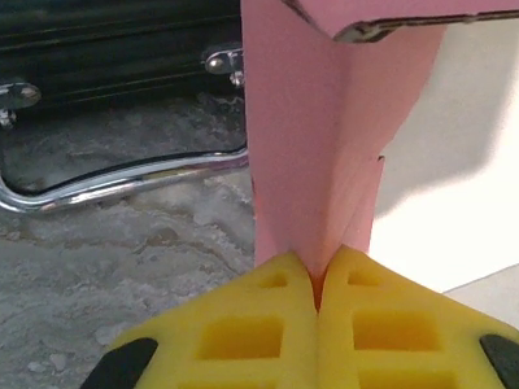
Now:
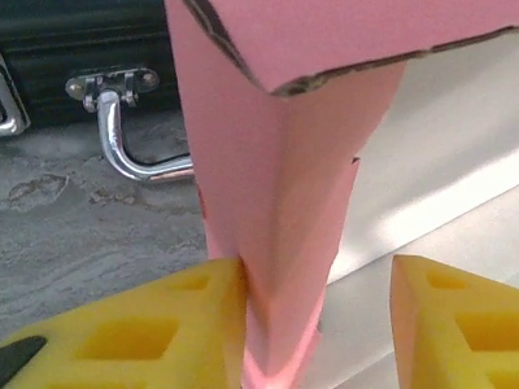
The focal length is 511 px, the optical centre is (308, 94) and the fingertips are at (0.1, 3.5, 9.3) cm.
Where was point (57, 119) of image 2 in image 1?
out of view
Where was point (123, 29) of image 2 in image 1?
out of view
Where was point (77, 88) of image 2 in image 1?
out of view
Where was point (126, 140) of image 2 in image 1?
[5, 165]
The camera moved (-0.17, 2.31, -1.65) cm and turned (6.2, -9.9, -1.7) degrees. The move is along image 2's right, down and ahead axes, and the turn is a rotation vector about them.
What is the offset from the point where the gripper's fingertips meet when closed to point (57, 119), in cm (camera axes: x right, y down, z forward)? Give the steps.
Match in image 1: out of view, so can't triangulate
Estimated depth ≈ 21.3 cm
Right of the camera = (x − centre x) × depth ÷ focal length = (57 − 308) × 21.3 ÷ 511 = -10.5 cm
Down from the camera = (y − centre y) × depth ÷ focal length = (119 − 94) × 21.3 ÷ 511 = 1.0 cm
From the fingertips = (right, down, depth) − fingertips = (-10.5, 1.0, 21.3) − (0.1, 3.5, 9.3) = (-10.6, -2.5, 12.0) cm
Between the fingers? no
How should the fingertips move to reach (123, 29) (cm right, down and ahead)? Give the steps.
Match in image 1: out of view, so can't triangulate
Estimated depth ≈ 19.1 cm
Right of the camera = (x − centre x) × depth ÷ focal length = (123 − 308) × 19.1 ÷ 511 = -6.9 cm
Down from the camera = (y − centre y) × depth ÷ focal length = (29 − 94) × 19.1 ÷ 511 = -2.4 cm
From the fingertips = (right, down, depth) − fingertips = (-6.9, -2.4, 19.1) − (0.1, 3.5, 9.3) = (-7.0, -5.9, 9.8) cm
Between the fingers? no
